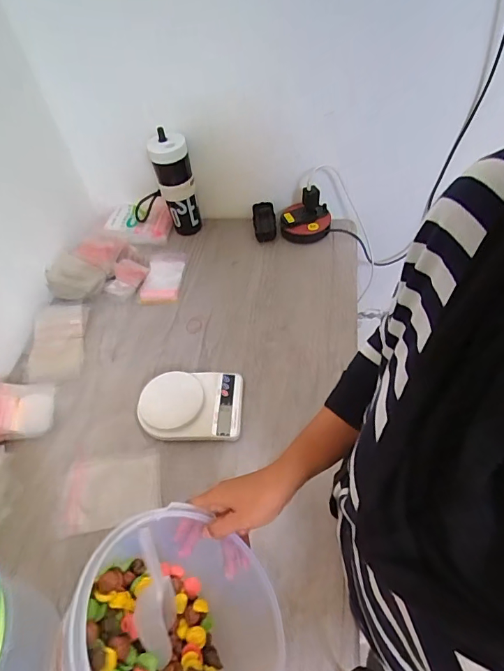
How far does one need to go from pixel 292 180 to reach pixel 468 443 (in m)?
1.146

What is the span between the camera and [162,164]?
0.921m

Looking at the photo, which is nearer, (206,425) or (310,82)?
(206,425)

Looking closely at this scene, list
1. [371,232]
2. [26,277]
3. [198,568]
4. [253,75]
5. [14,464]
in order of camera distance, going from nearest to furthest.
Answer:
[198,568]
[14,464]
[253,75]
[371,232]
[26,277]

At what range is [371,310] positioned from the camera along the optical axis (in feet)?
4.404

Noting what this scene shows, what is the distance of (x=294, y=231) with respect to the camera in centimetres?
101.0

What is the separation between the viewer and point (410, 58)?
81.0 cm

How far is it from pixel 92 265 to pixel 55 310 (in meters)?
0.129

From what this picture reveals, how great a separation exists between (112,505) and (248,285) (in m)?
0.513

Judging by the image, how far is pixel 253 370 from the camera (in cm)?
80.5

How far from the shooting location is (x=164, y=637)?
0.449 metres

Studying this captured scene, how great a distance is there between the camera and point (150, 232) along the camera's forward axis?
107.3 cm

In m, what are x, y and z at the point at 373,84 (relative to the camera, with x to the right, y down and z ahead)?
(0.231, -0.475, 0.809)

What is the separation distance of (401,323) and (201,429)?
47.3 centimetres

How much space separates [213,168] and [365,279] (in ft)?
1.642

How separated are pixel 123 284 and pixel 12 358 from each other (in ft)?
1.927

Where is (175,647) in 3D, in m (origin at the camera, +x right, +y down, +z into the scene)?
(-0.084, 0.341, 0.467)

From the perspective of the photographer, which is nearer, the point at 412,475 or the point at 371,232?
the point at 412,475

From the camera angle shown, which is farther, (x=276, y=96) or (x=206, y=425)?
(x=276, y=96)

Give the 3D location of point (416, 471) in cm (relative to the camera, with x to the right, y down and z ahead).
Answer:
(9.6, 8.0, 24.9)

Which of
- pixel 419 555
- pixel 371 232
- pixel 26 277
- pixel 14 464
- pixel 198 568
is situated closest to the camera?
pixel 419 555

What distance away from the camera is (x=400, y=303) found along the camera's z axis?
328mm

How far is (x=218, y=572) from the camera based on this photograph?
0.569 meters
